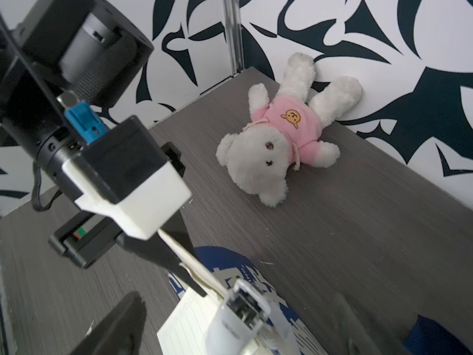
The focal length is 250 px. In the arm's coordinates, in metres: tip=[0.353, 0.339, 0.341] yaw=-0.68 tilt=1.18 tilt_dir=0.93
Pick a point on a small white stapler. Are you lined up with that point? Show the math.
Small white stapler: pixel (236, 323)
Spot straight below the gripper: (256, 328)
Error right in the image: about -0.010 m
Error up in the image: about 0.002 m
Image right, in the arm's axes = (cos(yaw), sin(yaw)) = (cos(-0.68), sin(-0.68)) = (0.778, -0.629)
Image up, in the arm's axes = (-sin(yaw), cos(yaw)) = (0.629, 0.778)
Move = error right * image right + error up * image up = -0.010 * (0.778, -0.629) + 0.002 * (0.629, 0.778) = (-0.007, 0.008) m
Goal = tip + move = (0.353, 0.339) + (-0.007, 0.008) = (0.346, 0.347) m
Distance to move = sqrt((-0.007)^2 + 0.008^2) = 0.011 m
Lined up (within 0.02 m)? 0.011 < 0.02, so yes
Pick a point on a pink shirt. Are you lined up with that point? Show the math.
Pink shirt: pixel (302, 131)
Spot straight below the gripper: (256, 328)
Error right in the image: about 0.081 m
Error up in the image: about 0.331 m
Image right, in the arm's axes = (cos(yaw), sin(yaw)) = (cos(-0.68), sin(-0.68)) = (0.778, -0.629)
Image up, in the arm's axes = (-sin(yaw), cos(yaw)) = (0.629, 0.778)
Move = error right * image right + error up * image up = 0.081 * (0.778, -0.629) + 0.331 * (0.629, 0.778) = (0.271, 0.207) m
Goal = tip + move = (0.353, 0.339) + (0.271, 0.207) = (0.624, 0.546) m
Distance to move = sqrt(0.271^2 + 0.207^2) = 0.341 m
Lined up (within 0.02 m)? 0.341 >= 0.02, so no
